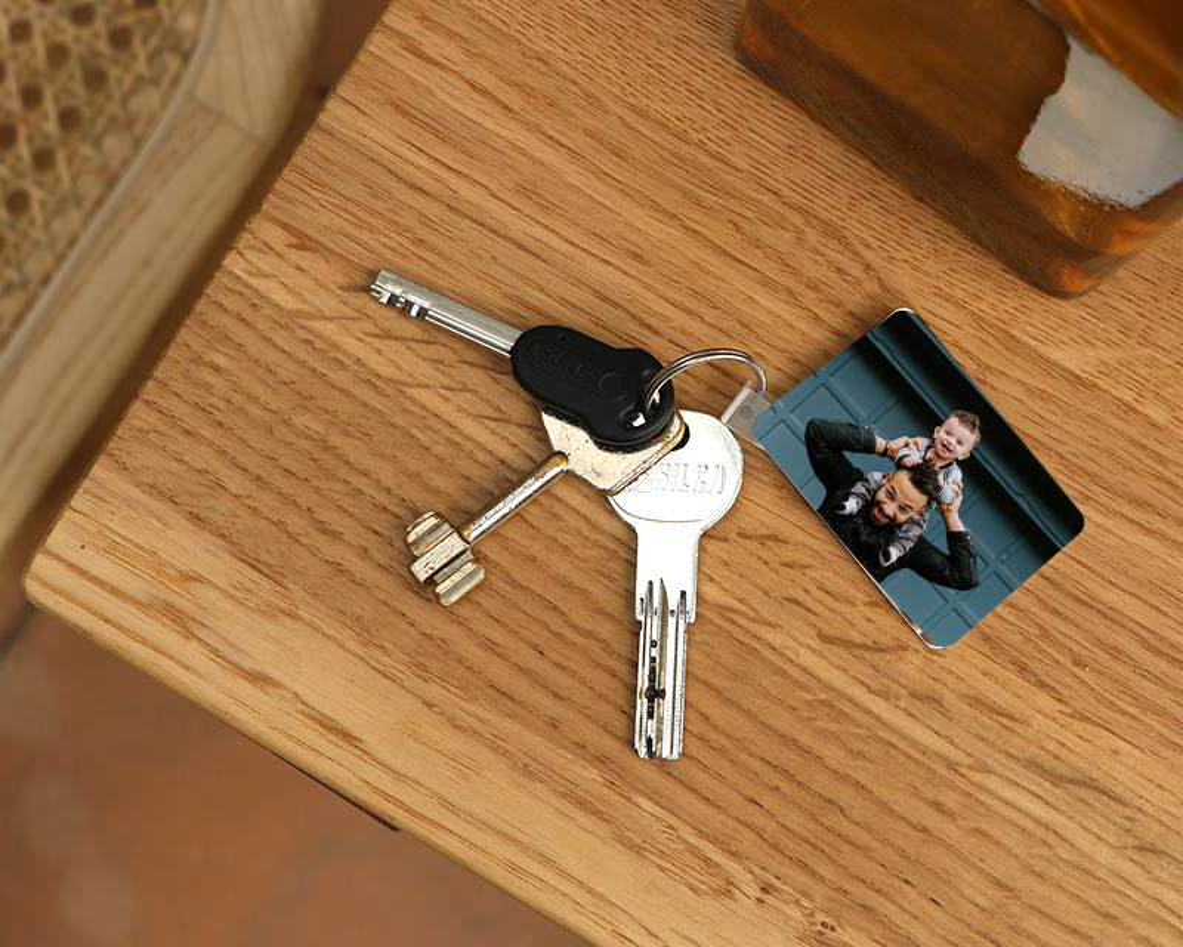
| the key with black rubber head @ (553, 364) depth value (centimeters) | 18.7 |
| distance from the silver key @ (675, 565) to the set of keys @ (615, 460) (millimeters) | 21 |
